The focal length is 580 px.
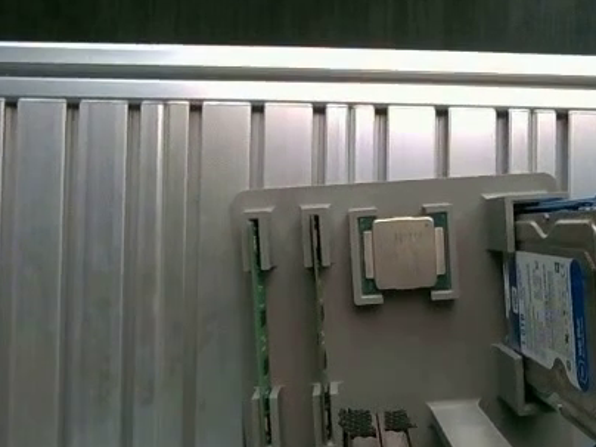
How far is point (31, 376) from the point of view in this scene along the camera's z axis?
38.3 cm

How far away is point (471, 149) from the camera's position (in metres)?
0.369

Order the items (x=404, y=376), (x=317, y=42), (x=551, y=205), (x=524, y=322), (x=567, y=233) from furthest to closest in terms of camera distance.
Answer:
(x=317, y=42), (x=404, y=376), (x=524, y=322), (x=551, y=205), (x=567, y=233)

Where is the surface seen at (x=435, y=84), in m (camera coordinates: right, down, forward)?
(0.090, -0.091, 0.372)

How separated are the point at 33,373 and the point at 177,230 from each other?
5.06 inches

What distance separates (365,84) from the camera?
374 mm

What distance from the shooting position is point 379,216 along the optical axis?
0.363 metres

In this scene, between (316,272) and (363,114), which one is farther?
(363,114)

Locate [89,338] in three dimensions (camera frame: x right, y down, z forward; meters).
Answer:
(-0.132, 0.073, 0.382)

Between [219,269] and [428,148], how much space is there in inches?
6.11

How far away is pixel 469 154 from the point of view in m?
0.369

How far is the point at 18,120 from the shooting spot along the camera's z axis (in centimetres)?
38.5

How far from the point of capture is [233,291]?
37.5cm

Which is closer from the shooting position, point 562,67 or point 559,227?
point 559,227

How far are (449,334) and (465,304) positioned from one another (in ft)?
0.070

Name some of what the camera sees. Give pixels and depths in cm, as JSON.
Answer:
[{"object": "grey holder", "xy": [466, 338], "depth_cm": 36.2}]

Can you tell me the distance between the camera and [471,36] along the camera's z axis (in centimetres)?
119.9

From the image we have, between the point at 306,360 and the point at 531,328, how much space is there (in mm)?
138
